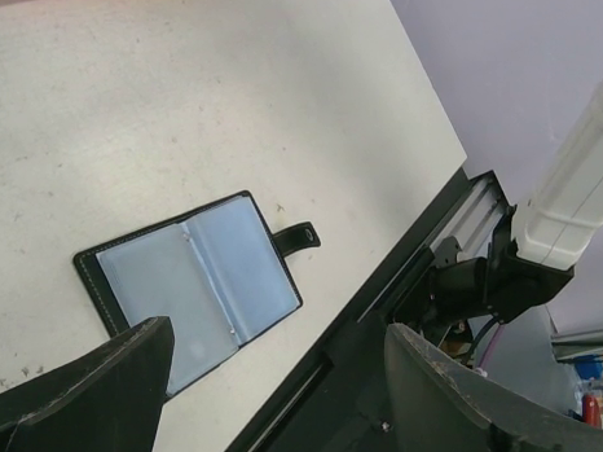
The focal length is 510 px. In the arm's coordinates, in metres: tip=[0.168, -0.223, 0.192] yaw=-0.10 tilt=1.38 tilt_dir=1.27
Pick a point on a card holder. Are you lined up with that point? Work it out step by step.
Card holder: at (206, 268)
Where the gripper would land if it went straight down: (49, 399)
Error right in the image ≈ 0.084 m
Error up in the image ≈ 0.100 m
Image right, in the arm's axes = (cos(yaw), sin(yaw)) = (cos(-0.10), sin(-0.10)) = (0.995, -0.100)
Image up, in the arm's axes = (-sin(yaw), cos(yaw)) = (0.100, 0.995)
Move = error right × image right + error up × image up = 0.084 × (0.995, -0.100) + 0.100 × (0.100, 0.995) = (0.094, 0.091) m
Goal = tip + move = (0.168, -0.223) + (0.094, 0.091) = (0.262, -0.132) m
Length of the move = √(0.094² + 0.091²) = 0.131 m
Lined up (within 0.02 m)? 0.131 ≥ 0.02, so no
